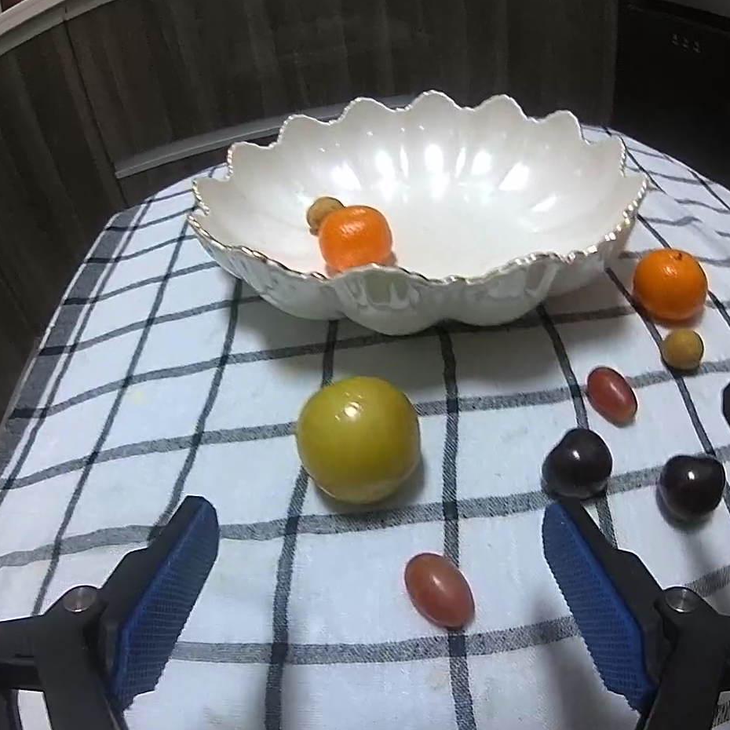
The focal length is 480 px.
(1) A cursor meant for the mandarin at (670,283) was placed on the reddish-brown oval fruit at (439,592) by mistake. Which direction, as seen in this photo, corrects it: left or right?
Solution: right
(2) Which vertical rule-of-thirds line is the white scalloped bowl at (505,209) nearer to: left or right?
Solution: right
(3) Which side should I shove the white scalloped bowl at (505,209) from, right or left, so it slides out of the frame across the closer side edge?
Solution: left
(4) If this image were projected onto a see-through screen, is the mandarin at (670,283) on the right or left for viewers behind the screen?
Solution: left
